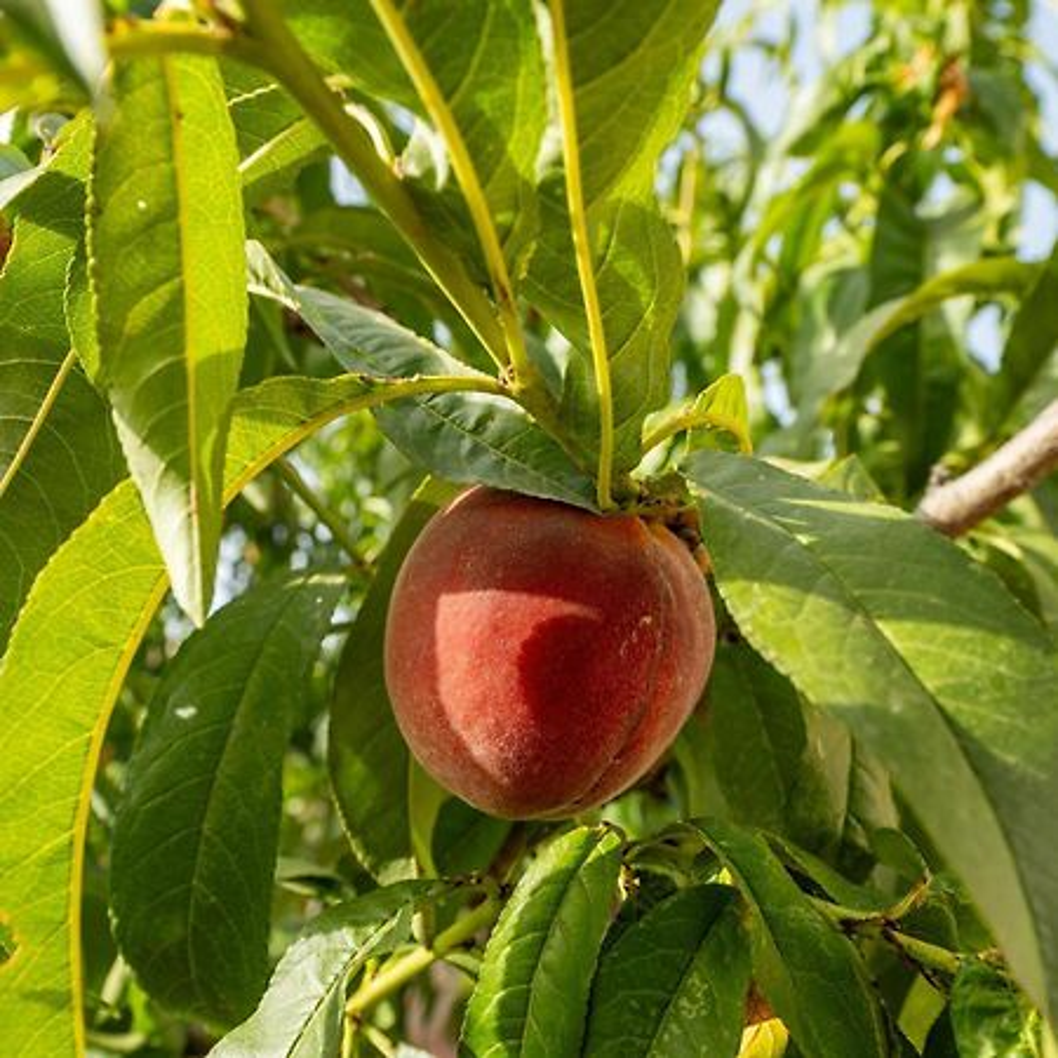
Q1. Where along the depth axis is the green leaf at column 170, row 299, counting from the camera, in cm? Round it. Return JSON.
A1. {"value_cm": 42}

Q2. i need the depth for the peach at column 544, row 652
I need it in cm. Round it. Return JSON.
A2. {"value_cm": 46}

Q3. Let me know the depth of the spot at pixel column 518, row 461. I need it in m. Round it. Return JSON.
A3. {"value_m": 0.48}

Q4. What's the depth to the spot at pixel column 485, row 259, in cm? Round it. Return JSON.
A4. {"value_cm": 43}

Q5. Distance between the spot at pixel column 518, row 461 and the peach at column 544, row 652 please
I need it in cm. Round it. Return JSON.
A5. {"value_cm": 4}

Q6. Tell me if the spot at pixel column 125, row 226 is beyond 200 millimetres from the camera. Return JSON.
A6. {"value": true}

